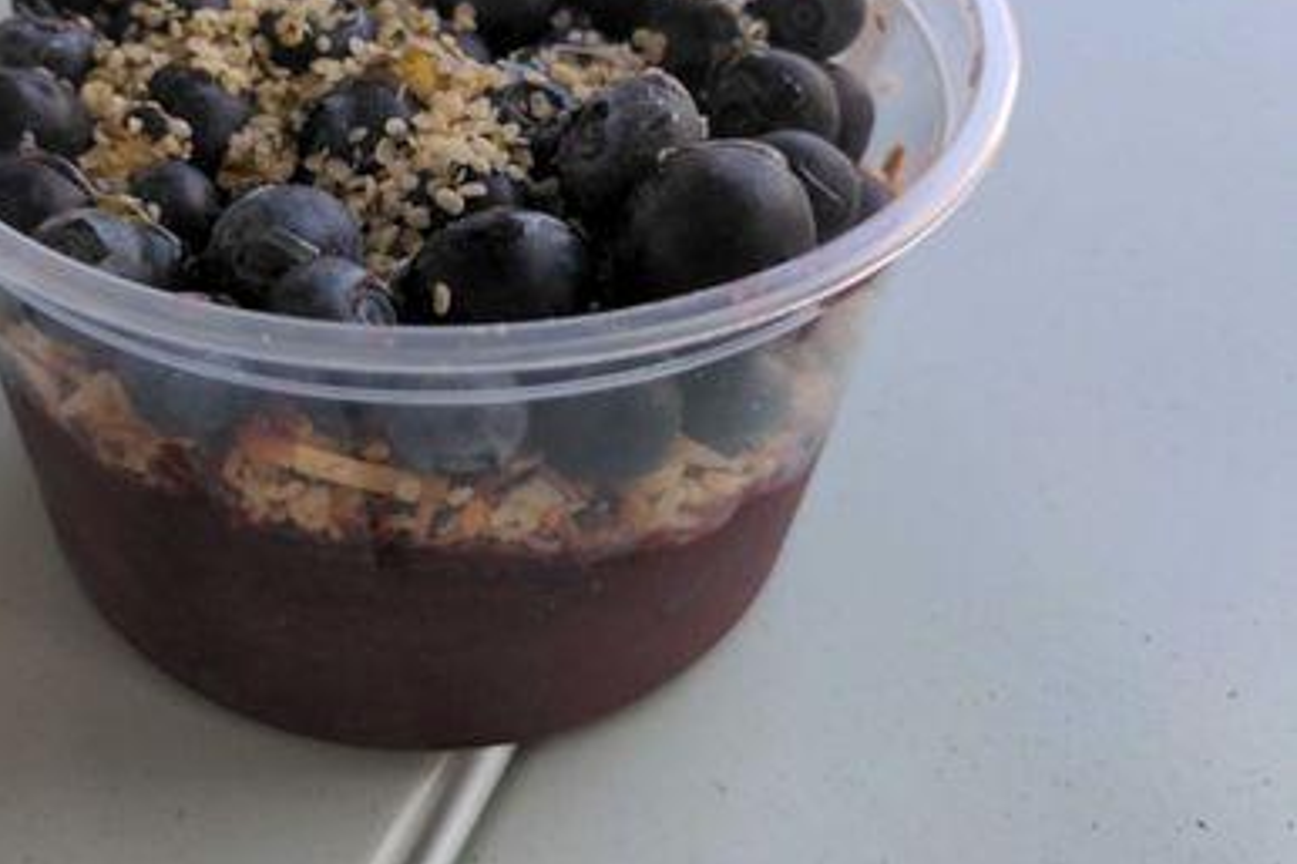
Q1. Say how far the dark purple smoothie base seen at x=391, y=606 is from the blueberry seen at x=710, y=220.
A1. 2 inches

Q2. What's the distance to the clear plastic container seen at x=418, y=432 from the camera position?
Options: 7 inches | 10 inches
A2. 10 inches

